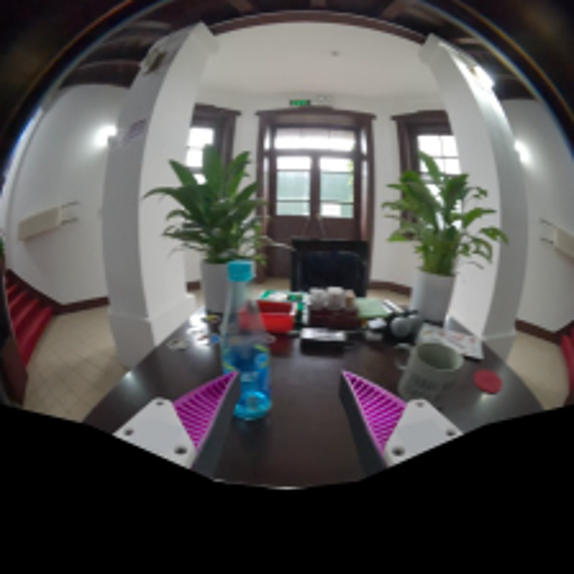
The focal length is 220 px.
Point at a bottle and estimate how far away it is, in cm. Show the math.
Position in the image: (244, 339)
Endpoints: (220, 341), (264, 338)
Span in the image = √((264 - 220)² + (341 - 338)²) = 44 px
Actual span ≈ 4.8 cm
Depth = focal length · actual span / span in the image = 220 · 4.8 / 44 = 24.0 cm
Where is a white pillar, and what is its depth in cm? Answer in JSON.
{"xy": [149, 301], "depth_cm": 112.8}
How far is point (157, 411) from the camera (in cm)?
7.6
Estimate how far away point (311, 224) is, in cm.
370.3
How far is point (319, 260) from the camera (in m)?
1.128
